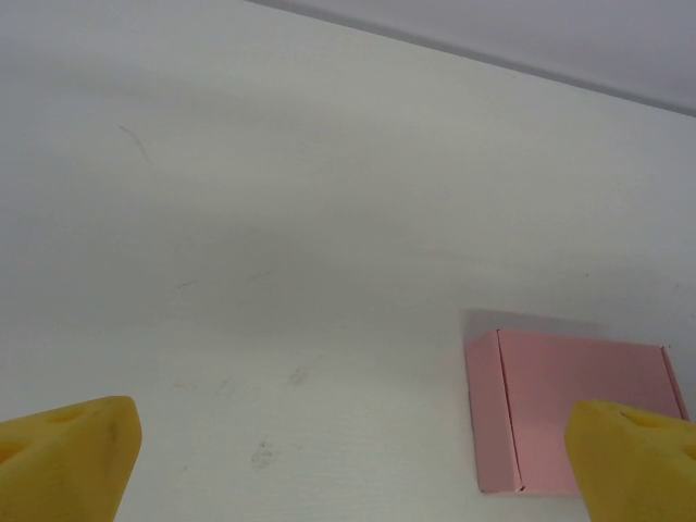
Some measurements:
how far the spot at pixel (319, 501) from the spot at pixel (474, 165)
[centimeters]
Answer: 32.5
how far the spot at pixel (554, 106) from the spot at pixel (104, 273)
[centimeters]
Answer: 49.9
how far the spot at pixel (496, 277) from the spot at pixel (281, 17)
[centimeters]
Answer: 34.6
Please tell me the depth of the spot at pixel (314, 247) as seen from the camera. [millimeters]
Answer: 337
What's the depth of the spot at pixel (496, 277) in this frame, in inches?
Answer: 14.5
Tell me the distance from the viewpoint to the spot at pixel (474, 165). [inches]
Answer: 16.6
